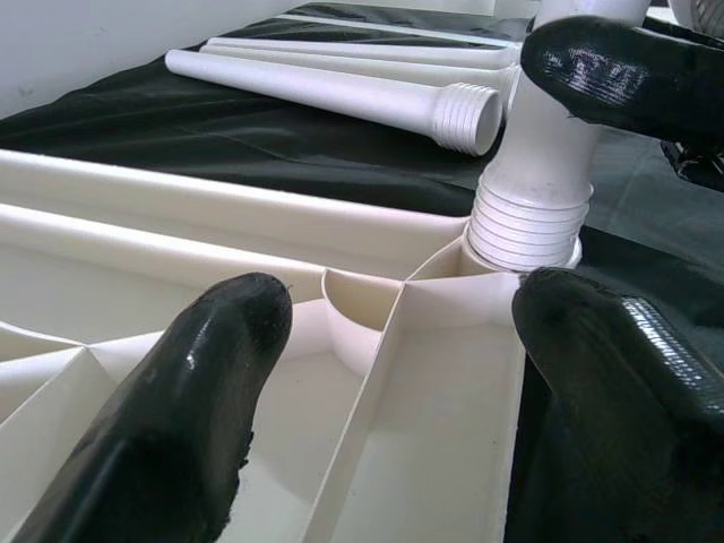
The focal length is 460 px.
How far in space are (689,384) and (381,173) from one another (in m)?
0.279

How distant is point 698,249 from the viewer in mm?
277

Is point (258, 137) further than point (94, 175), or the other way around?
point (258, 137)

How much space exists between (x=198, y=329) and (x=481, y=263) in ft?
0.549

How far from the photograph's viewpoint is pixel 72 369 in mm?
176

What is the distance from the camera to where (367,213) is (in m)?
0.250

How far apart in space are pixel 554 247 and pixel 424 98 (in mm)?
181

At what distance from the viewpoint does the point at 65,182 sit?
31.7 centimetres

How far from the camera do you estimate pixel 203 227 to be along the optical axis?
0.288 meters

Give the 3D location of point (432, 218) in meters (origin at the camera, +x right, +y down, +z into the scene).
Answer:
(0.033, -0.026, 0.241)

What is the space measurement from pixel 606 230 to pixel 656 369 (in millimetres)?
262

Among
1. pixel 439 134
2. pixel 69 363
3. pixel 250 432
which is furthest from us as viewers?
pixel 439 134

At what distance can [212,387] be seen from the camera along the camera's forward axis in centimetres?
6.5

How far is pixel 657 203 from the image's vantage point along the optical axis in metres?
0.315

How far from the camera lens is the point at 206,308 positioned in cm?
7.7

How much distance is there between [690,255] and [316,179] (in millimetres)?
237

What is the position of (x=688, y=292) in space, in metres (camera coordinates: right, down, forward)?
(0.172, 0.013, 0.251)

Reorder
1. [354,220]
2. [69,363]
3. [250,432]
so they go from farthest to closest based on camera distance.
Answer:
[354,220] → [69,363] → [250,432]

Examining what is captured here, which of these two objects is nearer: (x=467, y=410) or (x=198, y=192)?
(x=467, y=410)

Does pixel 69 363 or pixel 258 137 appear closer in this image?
pixel 69 363

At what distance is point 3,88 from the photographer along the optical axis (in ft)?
1.559

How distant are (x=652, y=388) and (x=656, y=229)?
0.278 meters

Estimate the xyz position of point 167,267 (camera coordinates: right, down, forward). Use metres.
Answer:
(-0.105, -0.001, 0.242)
